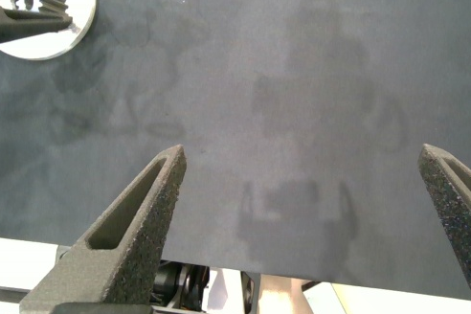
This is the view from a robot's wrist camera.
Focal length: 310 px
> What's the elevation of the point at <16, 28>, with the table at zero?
It's 6.4 cm up.
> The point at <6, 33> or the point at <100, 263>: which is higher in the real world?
It's the point at <100, 263>.
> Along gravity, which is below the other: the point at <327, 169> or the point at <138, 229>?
It's the point at <327, 169>.
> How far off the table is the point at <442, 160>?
Its height is 22.7 cm.
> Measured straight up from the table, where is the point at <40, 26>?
It's 4.5 cm up.
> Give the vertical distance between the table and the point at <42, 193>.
Its height is 0.0 cm.
